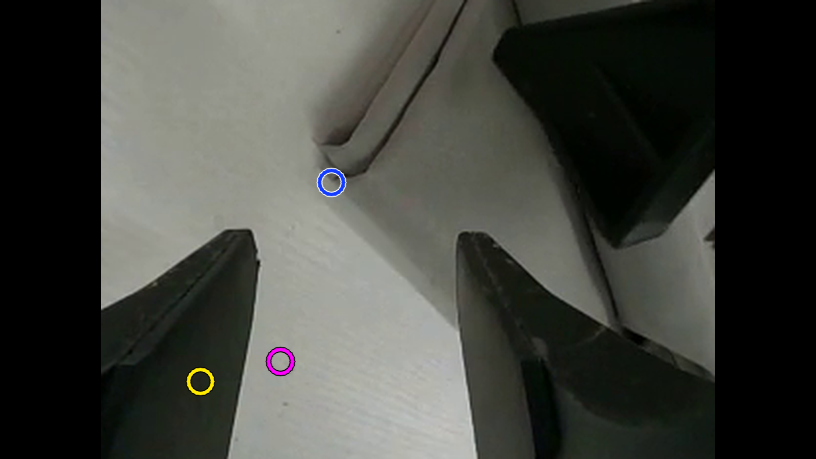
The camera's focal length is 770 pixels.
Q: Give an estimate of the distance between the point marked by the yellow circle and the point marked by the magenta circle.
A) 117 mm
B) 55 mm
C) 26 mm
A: A
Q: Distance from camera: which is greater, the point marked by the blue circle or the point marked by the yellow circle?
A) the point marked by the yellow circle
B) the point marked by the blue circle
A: B
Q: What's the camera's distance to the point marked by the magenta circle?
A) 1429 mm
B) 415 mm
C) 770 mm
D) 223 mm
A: D
